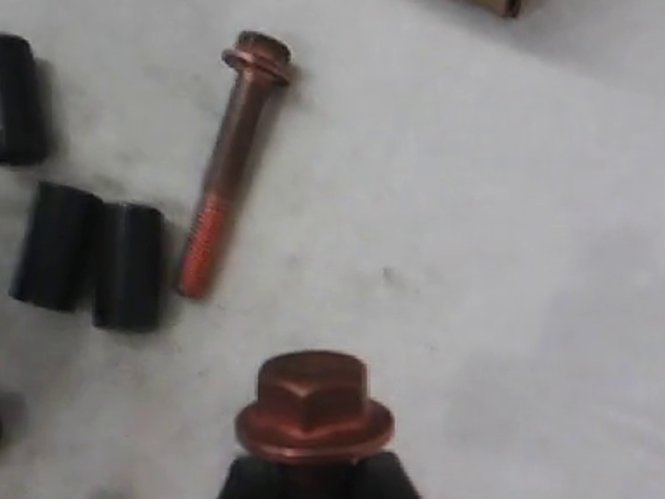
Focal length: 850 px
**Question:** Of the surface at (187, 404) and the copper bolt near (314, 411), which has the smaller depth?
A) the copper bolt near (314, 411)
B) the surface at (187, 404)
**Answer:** A

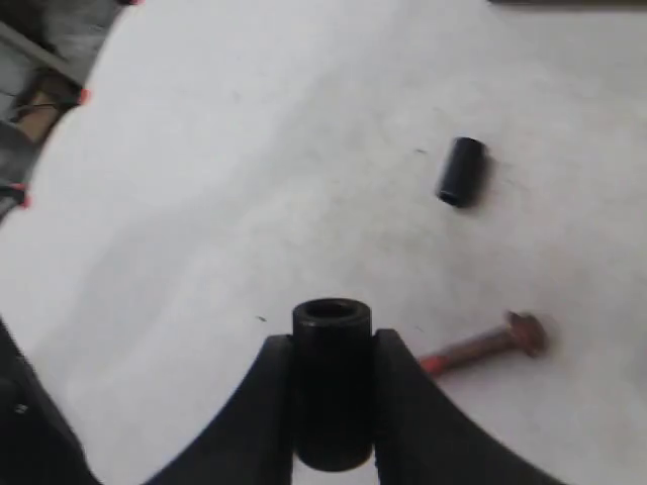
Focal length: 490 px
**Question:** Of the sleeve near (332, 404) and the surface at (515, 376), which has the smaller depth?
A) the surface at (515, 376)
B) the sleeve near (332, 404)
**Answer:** B

